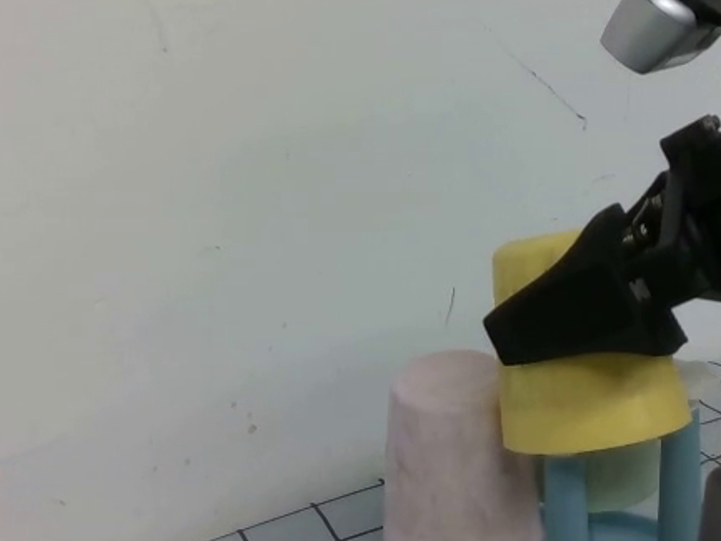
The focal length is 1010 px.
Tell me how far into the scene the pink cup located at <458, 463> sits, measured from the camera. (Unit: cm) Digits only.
42.4

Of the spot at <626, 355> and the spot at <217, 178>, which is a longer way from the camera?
spot at <217, 178>

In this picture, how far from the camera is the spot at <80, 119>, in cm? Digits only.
49.7

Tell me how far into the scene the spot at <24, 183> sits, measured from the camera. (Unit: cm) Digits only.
49.2

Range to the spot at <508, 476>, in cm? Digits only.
42.8

